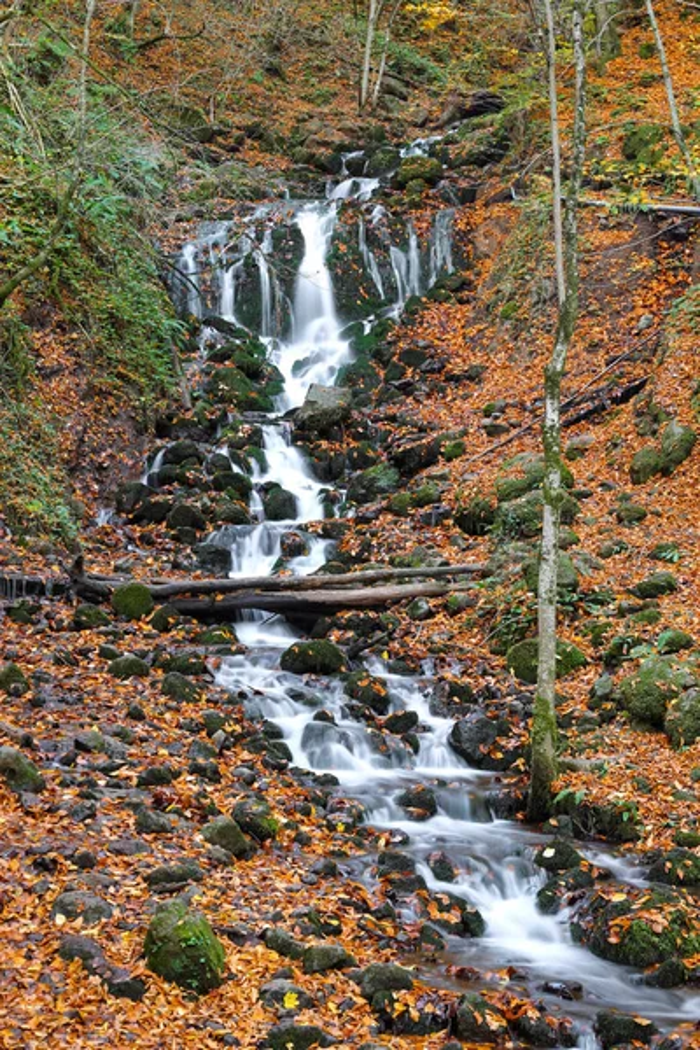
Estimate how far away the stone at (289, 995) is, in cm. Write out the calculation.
Endpoints: (258, 991), (313, 1002)
Physical size ≈ 33.0 cm
Size in pixels = √((313 - 258)² + (1002 - 991)²) = 56 px
Focal length ≈ 950 px
Depth = focal length · physical size / size in pixels = 950 · 33.0 / 56 = 559.8 cm
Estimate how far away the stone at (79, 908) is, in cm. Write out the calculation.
Endpoints: (54, 901), (112, 914)
Physical size ≈ 35.9 cm
Size in pixels = √((112 - 54)² + (914 - 901)²) = 59 px
Depth = focal length · physical size / size in pixels = 950 · 35.9 / 59 = 578.1 cm
